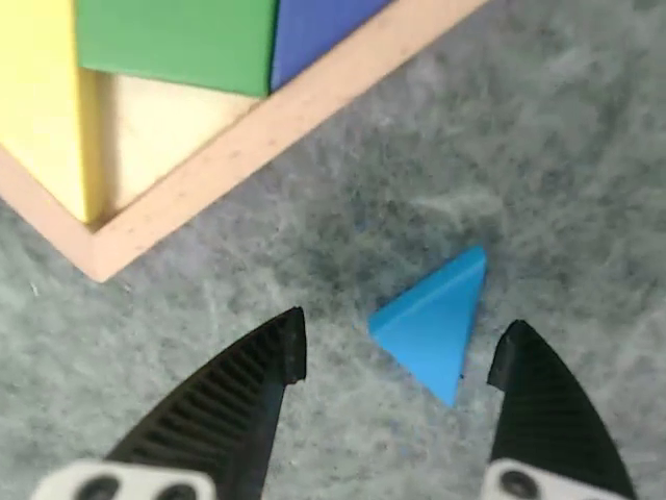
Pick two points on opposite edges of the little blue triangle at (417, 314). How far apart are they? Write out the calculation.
Real size ≈ 2.3 cm
Edges: (383, 306), (473, 327)
Size in the image = sqrt((473 - 383)^2 + (327 - 306)^2) = 92 px
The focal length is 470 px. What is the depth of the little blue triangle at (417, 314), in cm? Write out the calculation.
Depth = focal length * real size / size in the image = 470 * 2.3 / 92 = 11.8 cm
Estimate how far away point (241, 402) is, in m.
0.094
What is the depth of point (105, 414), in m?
0.150
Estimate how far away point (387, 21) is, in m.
0.094
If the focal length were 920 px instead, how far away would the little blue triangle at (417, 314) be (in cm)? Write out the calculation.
Depth = focal length * real size / size in the image = 920 * 2.3 / 92 = 23.0 cm
